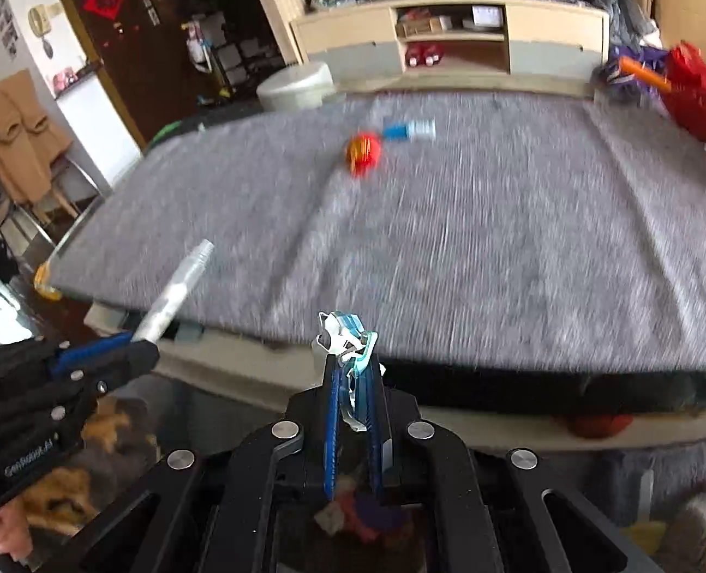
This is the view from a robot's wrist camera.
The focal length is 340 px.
**Question:** Can you estimate how far the point @ [410, 130] is from the point @ [343, 337]? (in cm) A rough figure will do. Answer in JSON.
**Answer:** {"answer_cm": 31}

**Question:** Where along the depth axis is the point @ [410, 130], counting from the camera? (in cm) A rough figure will do. Answer in JSON.
**Answer:** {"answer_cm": 35}

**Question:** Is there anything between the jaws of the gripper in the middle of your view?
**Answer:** Yes, there is.

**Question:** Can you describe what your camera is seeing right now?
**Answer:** My gripper is holding a small crumpled white and teal item in front of a table covered with a grey cloth, with a second gripper at the left and a cabinet in the background of a cluttered room.

**Question:** What distance is pixel [559, 422] from the camera at? (in cm) A rough figure will do. Answer in JSON.
**Answer:** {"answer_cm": 39}

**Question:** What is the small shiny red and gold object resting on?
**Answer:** It is resting on the grey cloth covering the table.

